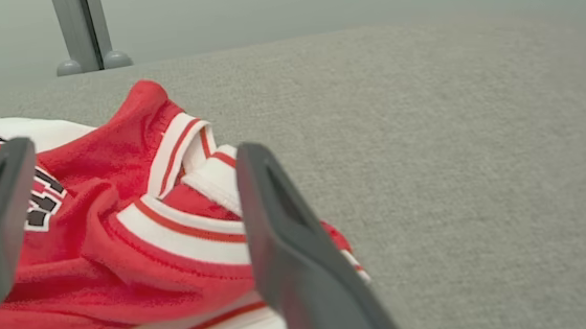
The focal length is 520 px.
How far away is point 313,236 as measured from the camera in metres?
0.089

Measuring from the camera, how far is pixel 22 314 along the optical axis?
0.188 m

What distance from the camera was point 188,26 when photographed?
69.5cm

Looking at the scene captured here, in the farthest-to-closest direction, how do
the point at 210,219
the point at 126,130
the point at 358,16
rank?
the point at 358,16 → the point at 126,130 → the point at 210,219

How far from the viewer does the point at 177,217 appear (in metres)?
0.193

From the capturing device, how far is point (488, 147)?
30.8 centimetres

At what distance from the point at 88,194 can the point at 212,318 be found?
0.074 m

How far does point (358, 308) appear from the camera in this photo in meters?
0.077

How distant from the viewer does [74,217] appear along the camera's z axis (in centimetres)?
20.7

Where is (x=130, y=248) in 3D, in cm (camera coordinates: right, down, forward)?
(-6.1, 3.3, 19.1)

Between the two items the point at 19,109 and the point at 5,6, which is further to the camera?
the point at 5,6

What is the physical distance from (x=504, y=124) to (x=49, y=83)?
32.7cm

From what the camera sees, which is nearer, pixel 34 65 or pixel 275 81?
pixel 275 81

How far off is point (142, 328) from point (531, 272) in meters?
0.161

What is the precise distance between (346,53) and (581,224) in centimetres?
19.8

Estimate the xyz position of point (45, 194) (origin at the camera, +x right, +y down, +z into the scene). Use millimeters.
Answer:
(-114, 15, 224)

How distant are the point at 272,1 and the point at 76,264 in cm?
57.2

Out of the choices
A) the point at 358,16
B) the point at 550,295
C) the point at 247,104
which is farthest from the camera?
the point at 358,16

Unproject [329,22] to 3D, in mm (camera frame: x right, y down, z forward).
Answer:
(48, -195, 731)

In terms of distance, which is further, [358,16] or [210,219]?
[358,16]

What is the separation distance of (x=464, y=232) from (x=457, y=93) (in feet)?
0.391

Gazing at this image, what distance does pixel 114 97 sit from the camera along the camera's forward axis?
1.199 ft

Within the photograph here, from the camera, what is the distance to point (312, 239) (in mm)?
87
